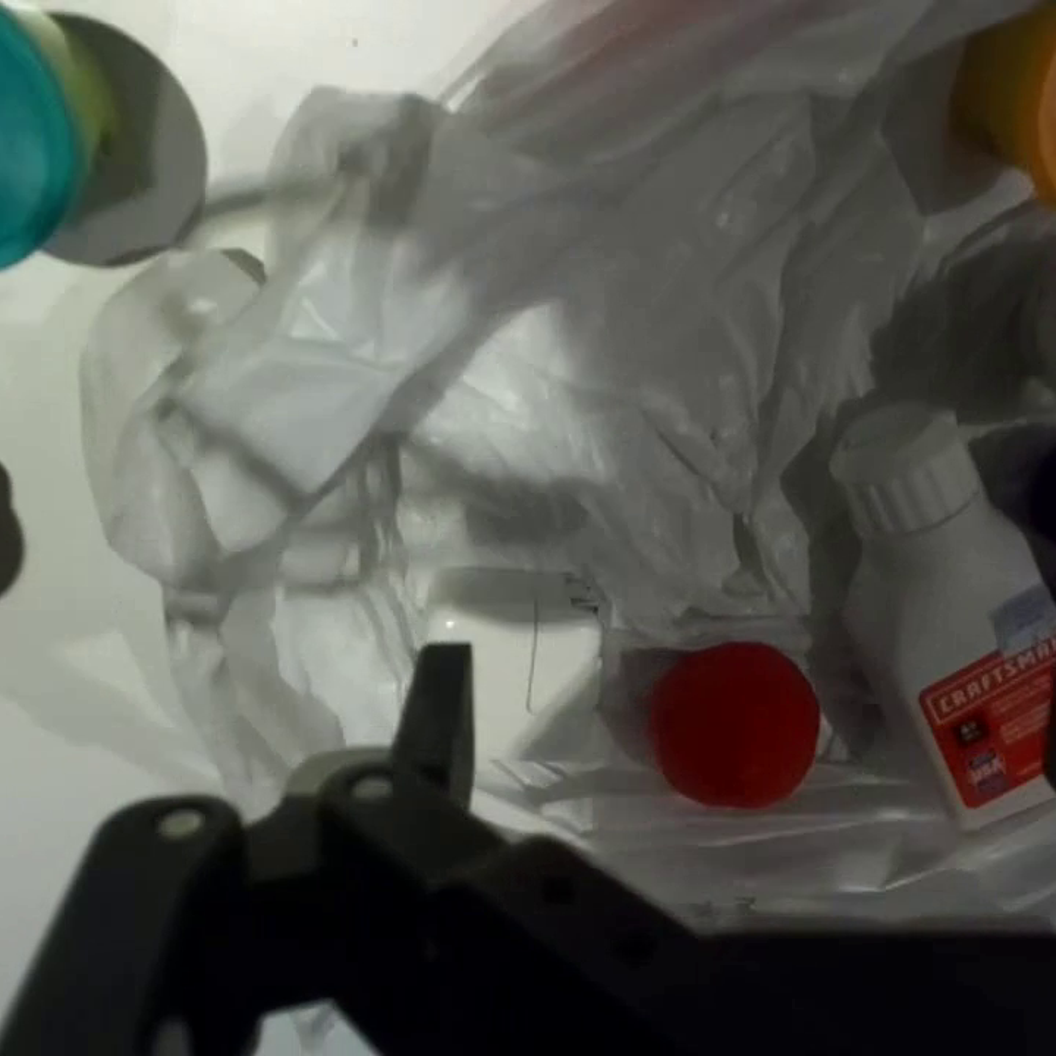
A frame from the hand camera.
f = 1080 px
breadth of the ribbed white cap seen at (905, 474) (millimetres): 31
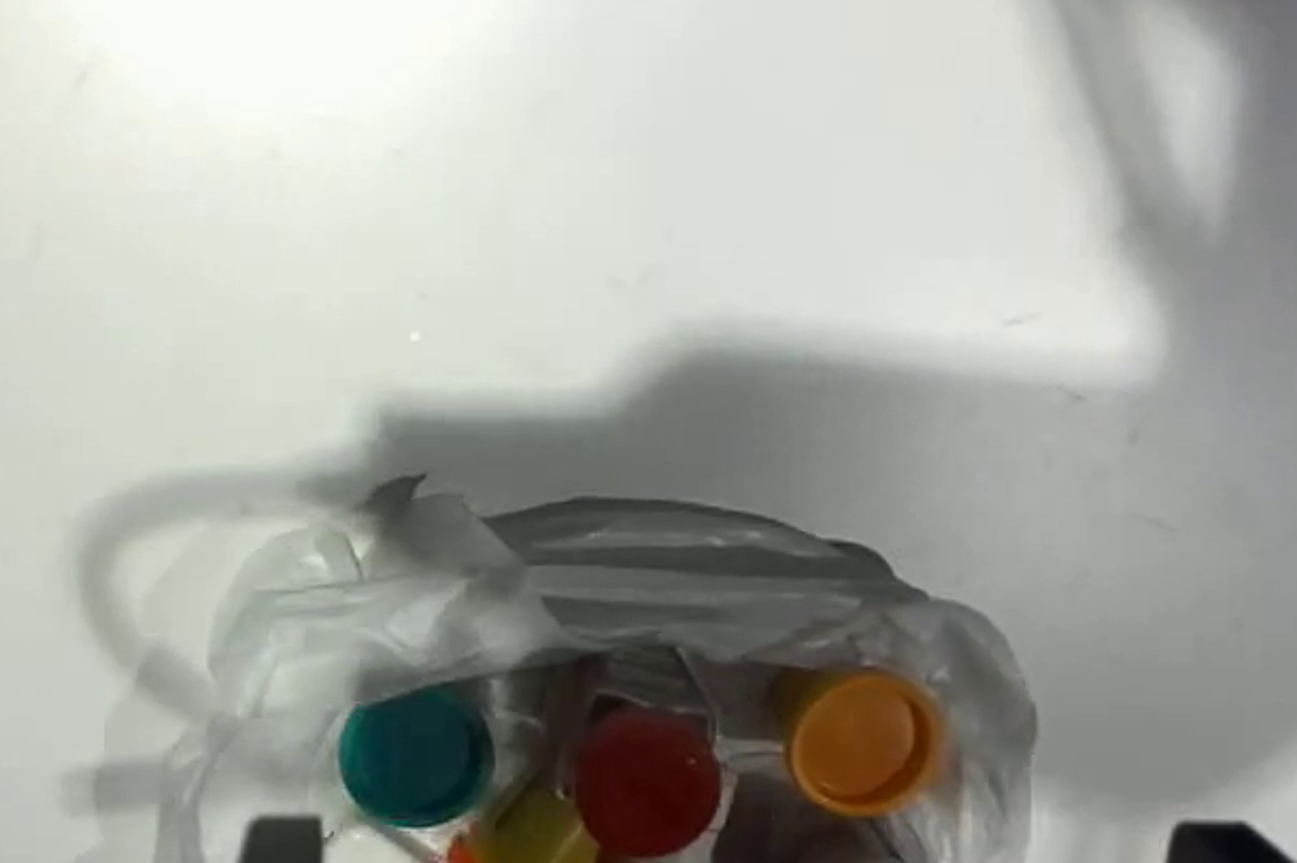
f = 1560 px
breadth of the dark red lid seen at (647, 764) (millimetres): 45
